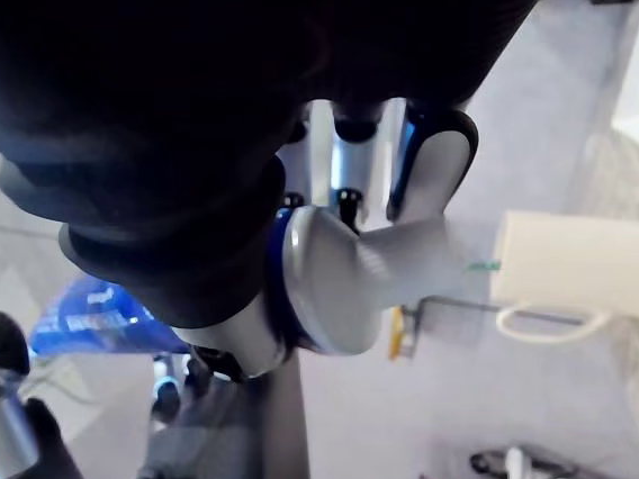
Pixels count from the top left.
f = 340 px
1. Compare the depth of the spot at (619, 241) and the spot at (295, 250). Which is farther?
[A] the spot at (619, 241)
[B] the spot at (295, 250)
A
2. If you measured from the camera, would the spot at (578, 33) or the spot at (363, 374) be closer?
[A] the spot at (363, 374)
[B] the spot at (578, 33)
B
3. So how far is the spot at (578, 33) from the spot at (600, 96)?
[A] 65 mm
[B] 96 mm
B
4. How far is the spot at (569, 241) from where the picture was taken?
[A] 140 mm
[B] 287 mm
B
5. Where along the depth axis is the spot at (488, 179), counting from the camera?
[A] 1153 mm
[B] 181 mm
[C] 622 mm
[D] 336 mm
C
